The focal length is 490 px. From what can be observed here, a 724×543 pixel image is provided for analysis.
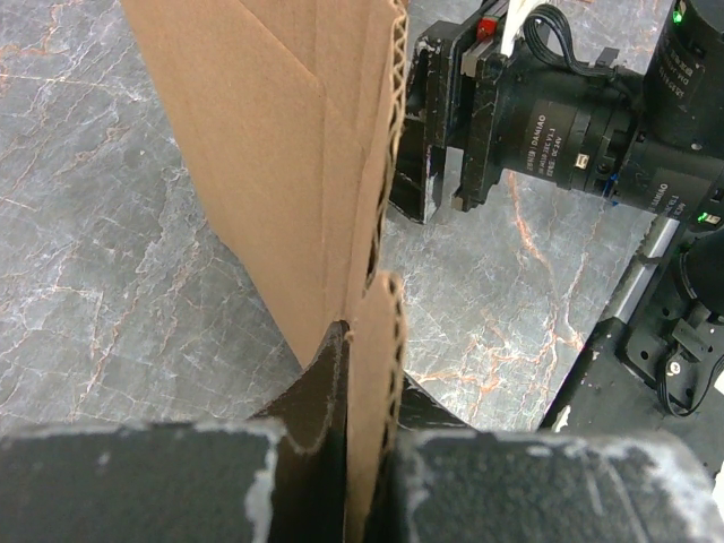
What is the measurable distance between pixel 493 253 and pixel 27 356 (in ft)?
0.929

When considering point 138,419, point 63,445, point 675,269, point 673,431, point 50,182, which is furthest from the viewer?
point 675,269

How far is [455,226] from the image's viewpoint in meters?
0.336

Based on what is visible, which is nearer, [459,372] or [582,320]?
[459,372]

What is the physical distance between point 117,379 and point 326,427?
0.738 feet

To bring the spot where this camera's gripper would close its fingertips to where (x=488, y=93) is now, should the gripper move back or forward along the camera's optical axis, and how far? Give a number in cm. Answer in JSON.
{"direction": "forward", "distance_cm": 6.2}

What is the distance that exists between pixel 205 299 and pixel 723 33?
10.07 inches

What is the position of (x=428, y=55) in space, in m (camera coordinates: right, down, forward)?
(0.028, -0.091, 0.205)

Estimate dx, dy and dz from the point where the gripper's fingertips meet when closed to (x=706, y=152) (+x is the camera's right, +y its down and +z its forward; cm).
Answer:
(13.5, -6.5, 3.8)

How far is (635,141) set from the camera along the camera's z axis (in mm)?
206

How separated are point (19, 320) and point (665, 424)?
1.308ft

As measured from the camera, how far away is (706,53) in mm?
151

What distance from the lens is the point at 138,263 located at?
0.279 metres

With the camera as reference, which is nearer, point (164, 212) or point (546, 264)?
point (164, 212)

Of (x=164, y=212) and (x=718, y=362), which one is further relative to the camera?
(x=718, y=362)

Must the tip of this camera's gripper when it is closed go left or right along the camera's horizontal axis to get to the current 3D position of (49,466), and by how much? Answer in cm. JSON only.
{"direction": "left", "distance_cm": 1.9}

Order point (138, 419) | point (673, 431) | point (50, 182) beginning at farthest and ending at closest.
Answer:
1. point (673, 431)
2. point (50, 182)
3. point (138, 419)

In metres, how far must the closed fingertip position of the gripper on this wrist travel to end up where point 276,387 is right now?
0.143

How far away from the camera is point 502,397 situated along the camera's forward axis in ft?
1.006

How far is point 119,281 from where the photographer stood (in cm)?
27.4

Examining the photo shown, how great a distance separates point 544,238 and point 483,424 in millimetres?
141

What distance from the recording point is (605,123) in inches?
8.31

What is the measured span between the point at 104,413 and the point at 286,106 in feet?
0.679

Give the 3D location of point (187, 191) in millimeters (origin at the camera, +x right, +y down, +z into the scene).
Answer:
(-107, -49, 299)

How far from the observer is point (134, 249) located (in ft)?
0.920

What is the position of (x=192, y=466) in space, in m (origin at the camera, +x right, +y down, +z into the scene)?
(-0.011, 0.013, 0.032)

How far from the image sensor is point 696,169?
0.647ft
